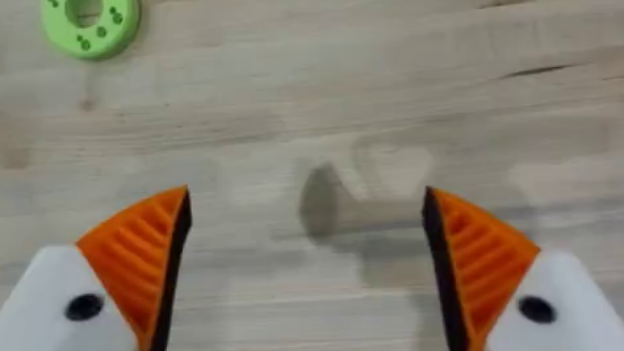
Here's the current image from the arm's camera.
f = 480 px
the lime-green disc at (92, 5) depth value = 45.1 centimetres
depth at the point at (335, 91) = 42.8 centimetres
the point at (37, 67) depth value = 46.1 centimetres
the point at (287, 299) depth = 43.3 centimetres
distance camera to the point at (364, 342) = 42.6 centimetres
